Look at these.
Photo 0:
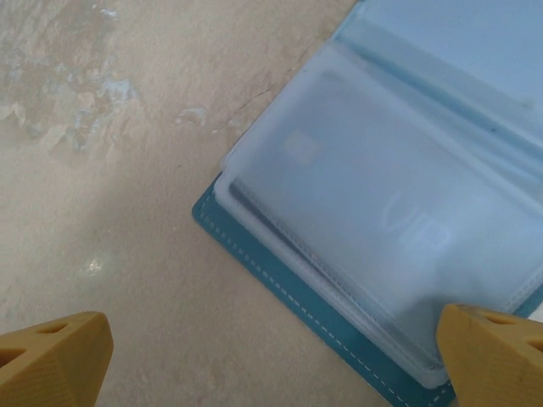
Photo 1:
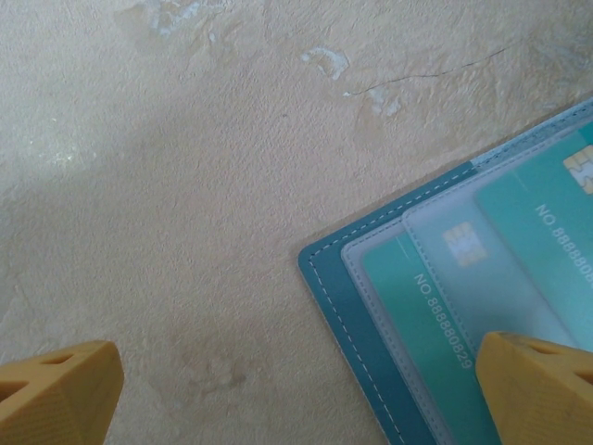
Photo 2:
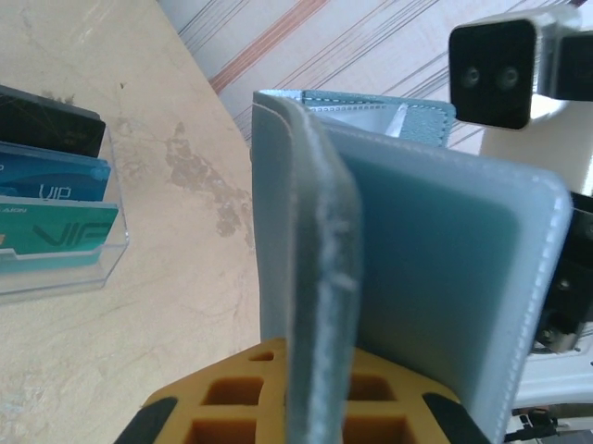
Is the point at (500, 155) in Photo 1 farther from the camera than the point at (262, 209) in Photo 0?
No.

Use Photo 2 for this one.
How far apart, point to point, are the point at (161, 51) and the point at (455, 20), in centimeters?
45.7 centimetres.

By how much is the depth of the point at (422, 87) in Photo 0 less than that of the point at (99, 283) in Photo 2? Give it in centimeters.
17.9 centimetres.

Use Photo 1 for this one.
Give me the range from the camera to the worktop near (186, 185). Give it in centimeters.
11.9 centimetres.

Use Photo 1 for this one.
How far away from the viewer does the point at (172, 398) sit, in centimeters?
11.2 centimetres.

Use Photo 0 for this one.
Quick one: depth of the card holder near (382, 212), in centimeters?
11.1 centimetres.

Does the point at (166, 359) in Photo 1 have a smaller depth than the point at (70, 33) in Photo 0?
Yes.

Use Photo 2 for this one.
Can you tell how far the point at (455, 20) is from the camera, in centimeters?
55.5 centimetres.

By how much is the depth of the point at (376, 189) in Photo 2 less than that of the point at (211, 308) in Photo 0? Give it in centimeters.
5.6 centimetres.

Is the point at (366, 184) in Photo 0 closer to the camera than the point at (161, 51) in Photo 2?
Yes.

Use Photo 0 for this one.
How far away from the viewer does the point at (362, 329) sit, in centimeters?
10.8 centimetres.

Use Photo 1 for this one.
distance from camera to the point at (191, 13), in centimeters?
12.5 centimetres.

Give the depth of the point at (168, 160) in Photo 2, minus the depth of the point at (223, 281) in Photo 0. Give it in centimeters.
31.4 centimetres.

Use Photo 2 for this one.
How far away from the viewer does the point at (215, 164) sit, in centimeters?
52.4 centimetres.

